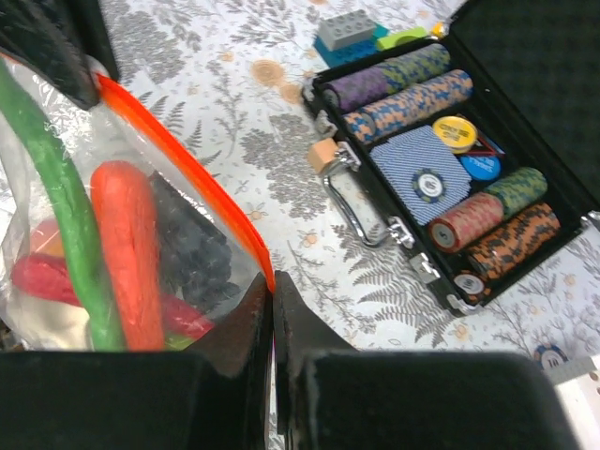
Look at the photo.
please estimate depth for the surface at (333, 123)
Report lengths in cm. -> Somewhere near 43.2 cm.
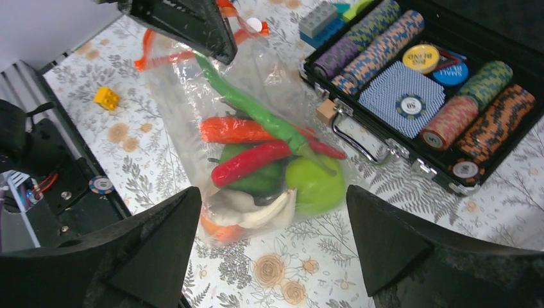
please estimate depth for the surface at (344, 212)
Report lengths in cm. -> Somewhere near 37.9 cm.
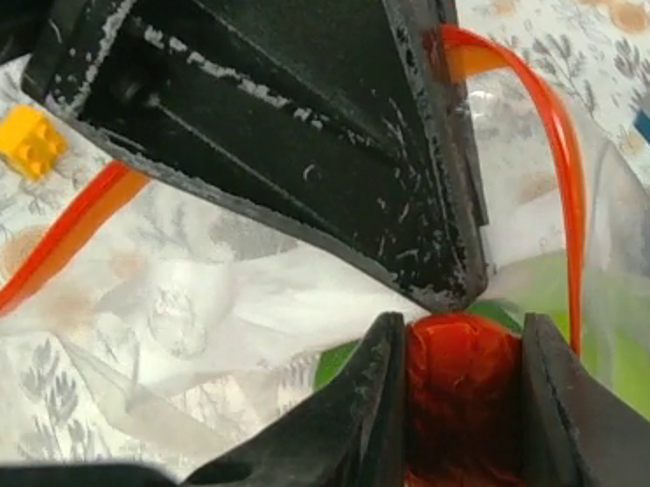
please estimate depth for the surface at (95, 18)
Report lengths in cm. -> Somewhere near 12.0 cm.
